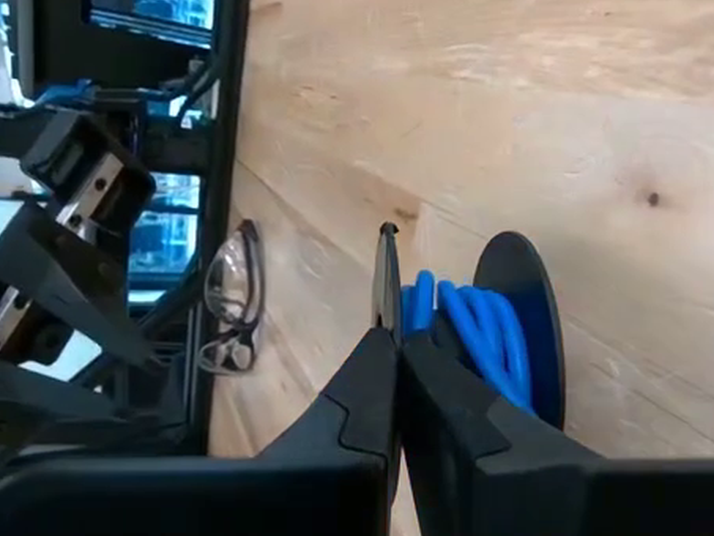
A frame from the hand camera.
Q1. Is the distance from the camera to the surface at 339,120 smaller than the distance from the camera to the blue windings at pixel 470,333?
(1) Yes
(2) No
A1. (2) No

